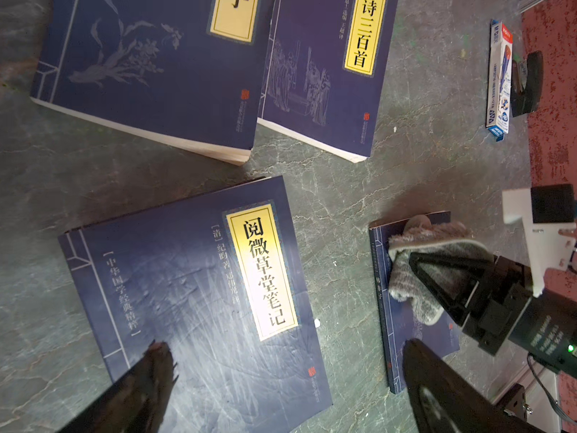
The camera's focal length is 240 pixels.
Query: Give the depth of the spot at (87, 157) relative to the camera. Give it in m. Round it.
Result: 0.16 meters
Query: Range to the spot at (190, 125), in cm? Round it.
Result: 17 centimeters
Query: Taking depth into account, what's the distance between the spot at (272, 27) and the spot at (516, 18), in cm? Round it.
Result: 62 centimeters
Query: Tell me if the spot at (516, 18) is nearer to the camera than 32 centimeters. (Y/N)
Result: N
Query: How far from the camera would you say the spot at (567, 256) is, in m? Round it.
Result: 0.21 meters
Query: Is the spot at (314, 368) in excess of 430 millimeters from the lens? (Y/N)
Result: N
